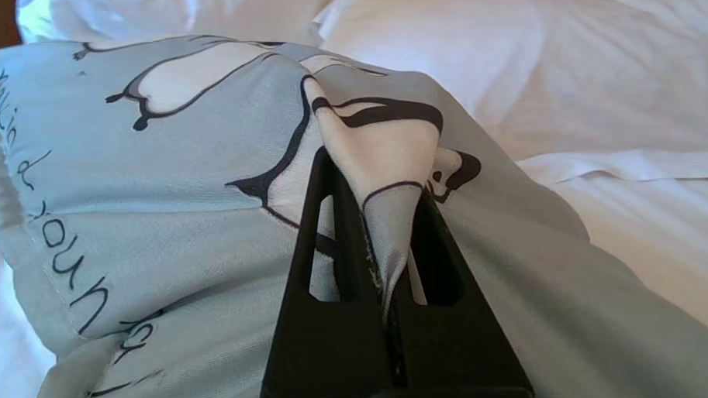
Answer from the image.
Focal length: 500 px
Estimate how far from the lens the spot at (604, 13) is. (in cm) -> 62.0 centimetres
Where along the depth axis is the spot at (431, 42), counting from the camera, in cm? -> 59.0 centimetres
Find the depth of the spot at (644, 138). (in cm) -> 61.3 centimetres
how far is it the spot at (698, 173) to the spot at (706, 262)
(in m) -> 0.166 metres
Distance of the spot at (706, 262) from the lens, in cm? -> 50.6 centimetres
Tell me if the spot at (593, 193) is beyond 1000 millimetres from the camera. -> no
